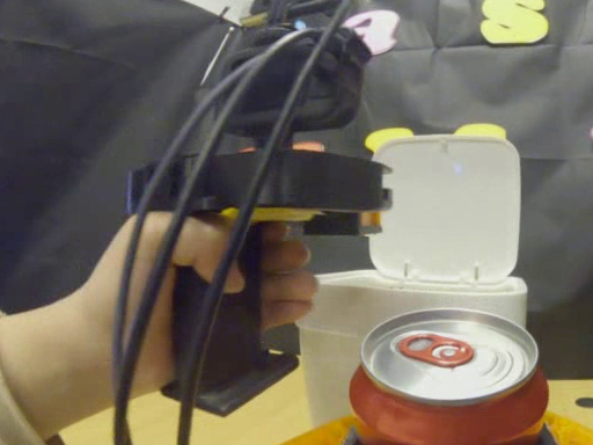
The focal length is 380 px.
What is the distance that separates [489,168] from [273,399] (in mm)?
611

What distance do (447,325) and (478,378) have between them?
3.0 centimetres

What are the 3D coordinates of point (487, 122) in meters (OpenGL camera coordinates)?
(0.434, 0.287, -0.773)

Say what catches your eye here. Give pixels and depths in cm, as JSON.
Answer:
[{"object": "pop can", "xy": [452, 438], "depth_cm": 7.6}, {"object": "white garbage bin", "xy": [339, 323], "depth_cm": 29.5}]

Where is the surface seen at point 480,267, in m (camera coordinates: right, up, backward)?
(0.220, -0.061, -0.403)

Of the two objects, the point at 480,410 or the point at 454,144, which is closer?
the point at 480,410

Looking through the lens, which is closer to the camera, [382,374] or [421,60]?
[382,374]

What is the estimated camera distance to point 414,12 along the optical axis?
0.978 metres

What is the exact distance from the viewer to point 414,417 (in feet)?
0.274

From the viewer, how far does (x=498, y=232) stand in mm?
391

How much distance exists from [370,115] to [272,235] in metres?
0.853

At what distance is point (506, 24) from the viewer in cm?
78.9

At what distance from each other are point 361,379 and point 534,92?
0.918 meters

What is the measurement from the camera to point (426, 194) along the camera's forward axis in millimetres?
446

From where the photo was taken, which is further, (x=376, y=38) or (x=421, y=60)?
(x=376, y=38)

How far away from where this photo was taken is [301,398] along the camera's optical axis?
2.176 feet

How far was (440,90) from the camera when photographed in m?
0.866

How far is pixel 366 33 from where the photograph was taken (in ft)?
3.429
